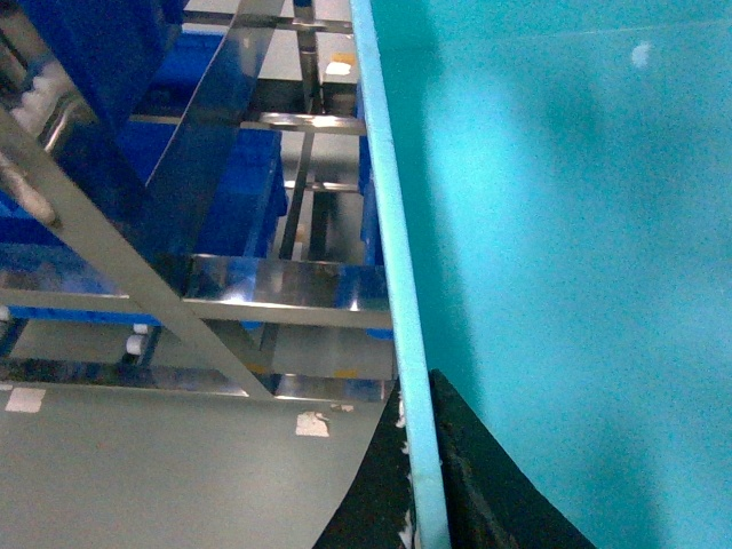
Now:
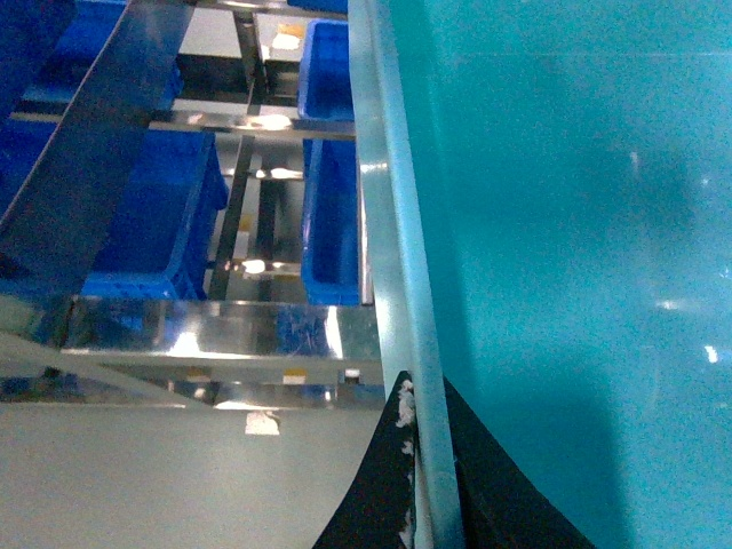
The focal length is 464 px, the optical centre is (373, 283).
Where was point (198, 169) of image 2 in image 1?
[265, 177]
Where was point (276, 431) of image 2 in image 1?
[325, 433]
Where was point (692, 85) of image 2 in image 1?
out of view
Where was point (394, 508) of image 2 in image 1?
on the gripper
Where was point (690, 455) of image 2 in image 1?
out of view
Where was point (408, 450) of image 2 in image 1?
on the gripper
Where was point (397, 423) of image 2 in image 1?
on the gripper
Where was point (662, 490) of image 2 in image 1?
out of view
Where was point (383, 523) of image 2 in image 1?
on the gripper
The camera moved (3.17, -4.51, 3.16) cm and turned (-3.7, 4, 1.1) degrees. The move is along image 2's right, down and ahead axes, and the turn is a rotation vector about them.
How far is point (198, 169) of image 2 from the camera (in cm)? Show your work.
In image 1: (265, 177)
Lens distortion: small
Corrected for the turn = (265, 177) rotated by (3.7, -4, -1.1) degrees = (226, 145)
Shift in x = 226 − 198 = 28 px
Pixels from centre = 226 − 373 = -147 px
Depth = (focal length × move right − pixels from centre × move ahead) ÷ shift = (464 × 3.17 − (-147) × 3.16) ÷ 28 = (1470.88 − (-464.52)) ÷ 28 = 1935.4 ÷ 28 = 69.1 cm
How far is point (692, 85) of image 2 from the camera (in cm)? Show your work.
In image 1: out of view, so can't triangulate
Estimated depth ≈ 20.0 cm
